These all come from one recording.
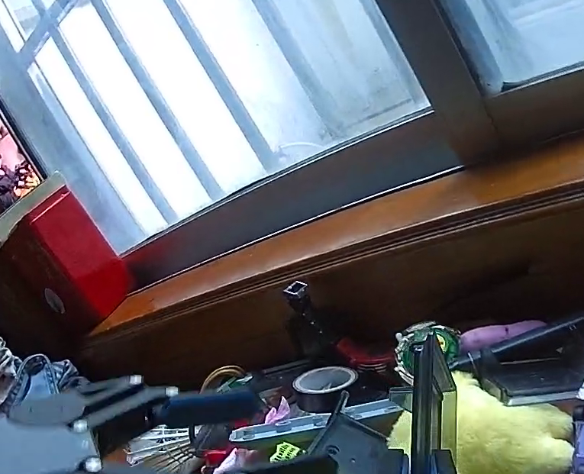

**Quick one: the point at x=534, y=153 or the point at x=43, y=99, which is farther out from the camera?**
The point at x=43, y=99

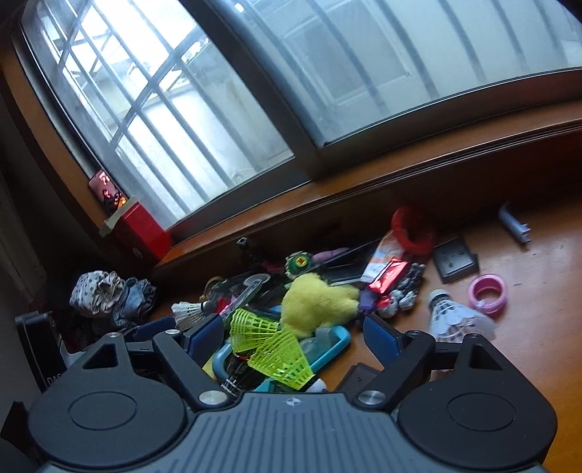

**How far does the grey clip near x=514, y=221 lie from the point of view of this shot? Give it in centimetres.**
Around 24.2 centimetres

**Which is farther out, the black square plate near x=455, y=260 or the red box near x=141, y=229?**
The red box

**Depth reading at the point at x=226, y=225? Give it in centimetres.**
Around 59.2 centimetres

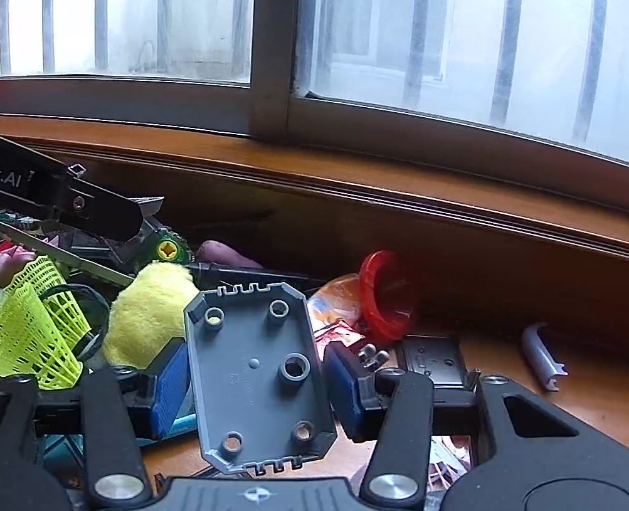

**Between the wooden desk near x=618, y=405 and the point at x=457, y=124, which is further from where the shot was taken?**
The point at x=457, y=124

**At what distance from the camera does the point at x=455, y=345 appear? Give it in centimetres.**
Around 34.5 centimetres

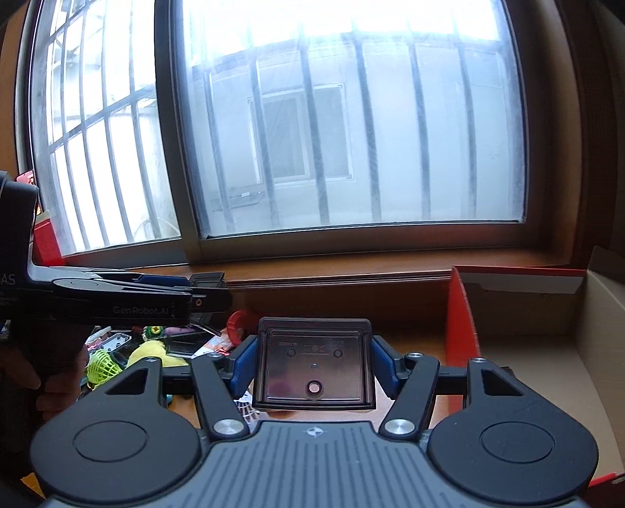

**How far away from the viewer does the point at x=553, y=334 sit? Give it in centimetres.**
Around 35.1 centimetres

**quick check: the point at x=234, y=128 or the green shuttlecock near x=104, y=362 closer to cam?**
The green shuttlecock near x=104, y=362

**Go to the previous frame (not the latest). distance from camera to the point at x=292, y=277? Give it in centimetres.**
Around 36.9 centimetres

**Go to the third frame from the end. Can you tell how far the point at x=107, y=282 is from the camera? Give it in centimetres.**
Around 62.7 centimetres

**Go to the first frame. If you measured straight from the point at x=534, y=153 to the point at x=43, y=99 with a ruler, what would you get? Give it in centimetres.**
Around 81.4 centimetres

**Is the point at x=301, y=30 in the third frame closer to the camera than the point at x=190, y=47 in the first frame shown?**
Yes

